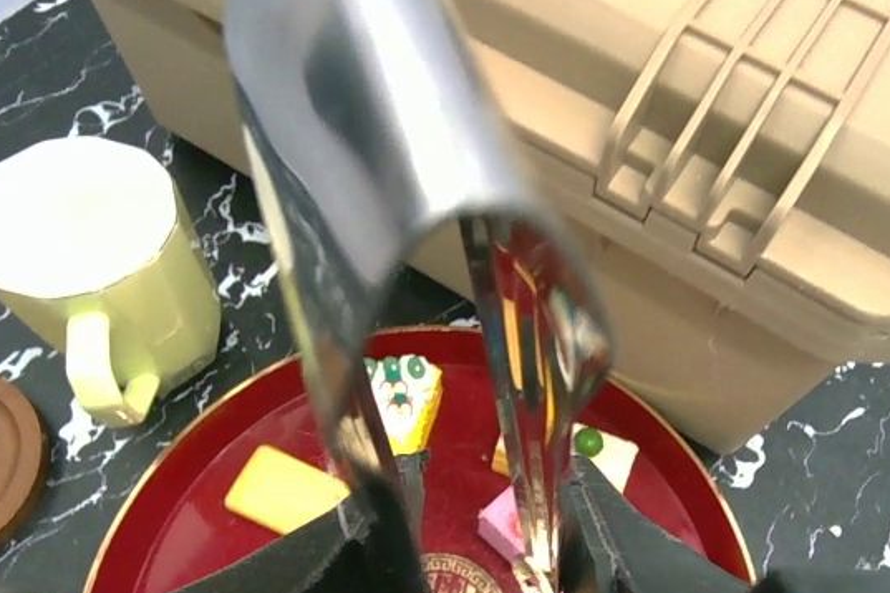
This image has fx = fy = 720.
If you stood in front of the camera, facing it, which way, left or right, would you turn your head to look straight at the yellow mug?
right
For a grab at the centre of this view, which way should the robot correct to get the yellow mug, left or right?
left
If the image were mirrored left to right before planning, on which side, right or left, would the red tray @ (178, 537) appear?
right
